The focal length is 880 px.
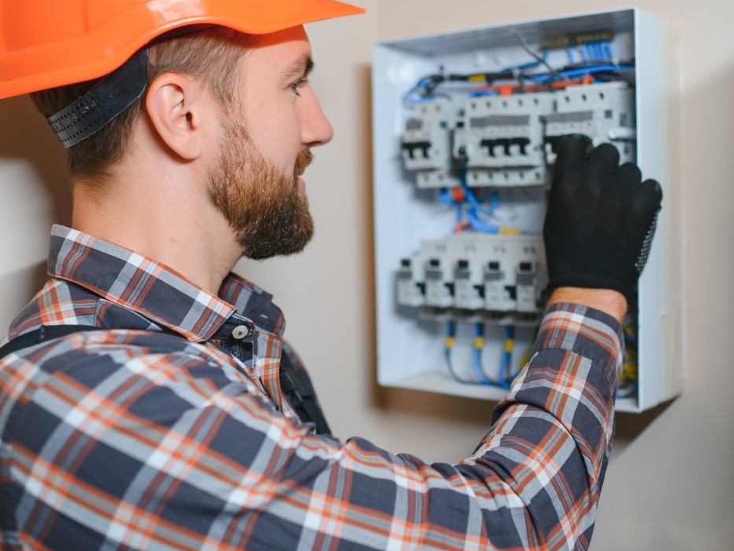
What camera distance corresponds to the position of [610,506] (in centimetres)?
131

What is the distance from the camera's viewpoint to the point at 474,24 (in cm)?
140

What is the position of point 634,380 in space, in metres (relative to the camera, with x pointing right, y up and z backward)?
(0.37, -0.14, -1.18)

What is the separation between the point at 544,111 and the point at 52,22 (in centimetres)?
62

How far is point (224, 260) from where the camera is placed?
3.16 ft

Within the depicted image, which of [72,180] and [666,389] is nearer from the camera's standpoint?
[72,180]

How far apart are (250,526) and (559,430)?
307 millimetres

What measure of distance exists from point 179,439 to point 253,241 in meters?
0.32

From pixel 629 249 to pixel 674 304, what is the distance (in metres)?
0.23

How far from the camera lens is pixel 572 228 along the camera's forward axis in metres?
1.01

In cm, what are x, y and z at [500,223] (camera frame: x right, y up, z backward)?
(21, 8, -134)

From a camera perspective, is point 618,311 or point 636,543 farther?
point 636,543

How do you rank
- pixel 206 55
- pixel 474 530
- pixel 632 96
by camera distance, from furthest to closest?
pixel 632 96 > pixel 206 55 > pixel 474 530

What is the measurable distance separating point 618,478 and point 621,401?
0.20 m

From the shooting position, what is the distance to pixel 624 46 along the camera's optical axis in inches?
47.1

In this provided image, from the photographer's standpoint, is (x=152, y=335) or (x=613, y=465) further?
(x=613, y=465)

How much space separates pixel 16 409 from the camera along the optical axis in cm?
70

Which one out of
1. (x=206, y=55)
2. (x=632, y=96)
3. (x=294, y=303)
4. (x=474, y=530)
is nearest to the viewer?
(x=474, y=530)

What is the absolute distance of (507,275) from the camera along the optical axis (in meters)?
1.24

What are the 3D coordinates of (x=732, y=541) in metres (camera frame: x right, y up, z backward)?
(0.50, -0.37, -1.18)

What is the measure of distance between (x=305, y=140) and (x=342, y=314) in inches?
22.9

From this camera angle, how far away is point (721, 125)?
1.15m

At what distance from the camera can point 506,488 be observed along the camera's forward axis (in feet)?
2.49
